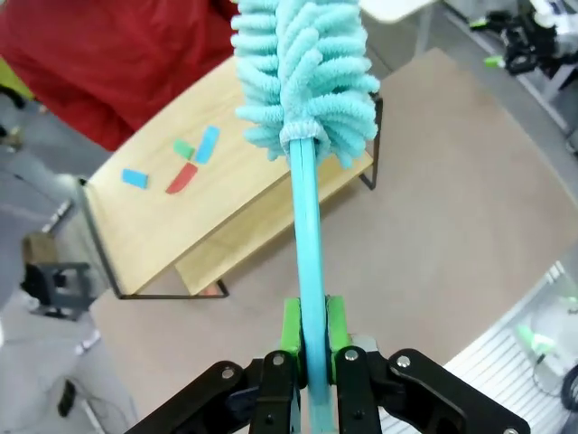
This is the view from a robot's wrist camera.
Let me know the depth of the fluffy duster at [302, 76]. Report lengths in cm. The camera is 11.1 cm from the fluffy duster at [302, 76].
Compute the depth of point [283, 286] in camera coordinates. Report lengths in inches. Its depth is about 27.2 in.
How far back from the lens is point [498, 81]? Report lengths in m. The depth is 1.546 m.
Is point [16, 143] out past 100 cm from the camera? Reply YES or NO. YES
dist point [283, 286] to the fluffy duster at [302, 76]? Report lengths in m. 0.610 m or so.
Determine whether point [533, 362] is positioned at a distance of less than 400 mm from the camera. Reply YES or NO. NO
